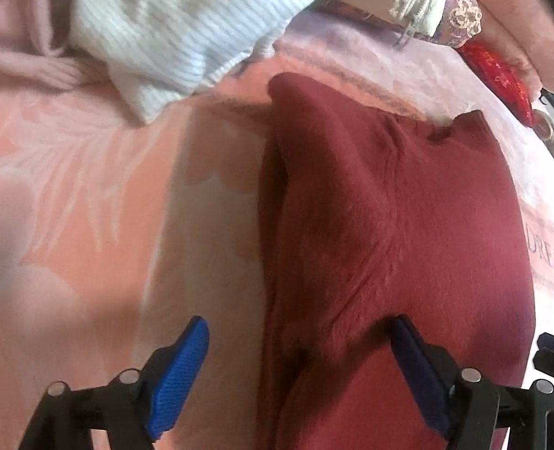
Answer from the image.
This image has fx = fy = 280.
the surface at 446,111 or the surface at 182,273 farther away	surface at 446,111
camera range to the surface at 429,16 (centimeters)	20
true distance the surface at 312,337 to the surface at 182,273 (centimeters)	9
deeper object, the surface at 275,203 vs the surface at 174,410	surface at 275,203
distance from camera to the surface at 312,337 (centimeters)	10
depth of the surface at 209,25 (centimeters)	14
